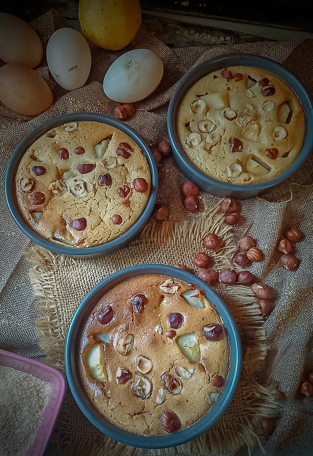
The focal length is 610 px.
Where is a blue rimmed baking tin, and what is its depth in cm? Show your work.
Pixel: (81, 390)
Endpoints: (97, 283), (199, 434)
Size in the image = √((199 − 97)² + (434 − 283)²) = 182 px
True size ≈ 12.9 cm
Depth = focal length × true size ÷ size in the image = 610 × 12.9 ÷ 182 = 43.2 cm
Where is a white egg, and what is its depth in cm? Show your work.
Pixel: (69, 58)
Endpoints: (63, 28), (74, 88)
Size in the image = √((74 − 63)² + (88 − 28)²) = 61 px
True size ≈ 5.1 cm
Depth = focal length × true size ÷ size in the image = 610 × 5.1 ÷ 61 = 51.0 cm
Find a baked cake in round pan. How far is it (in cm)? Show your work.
Pixel: (153, 354)
Endpoints: (148, 434), (159, 275)
Size in the image = √((159 − 148)² + (434 − 275)²) = 159 px
True size ≈ 11.5 cm
Depth = focal length × true size ÷ size in the image = 610 × 11.5 ÷ 159 = 44.1 cm
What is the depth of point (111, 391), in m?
0.436
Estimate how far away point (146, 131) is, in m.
0.520
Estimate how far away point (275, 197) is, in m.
0.503
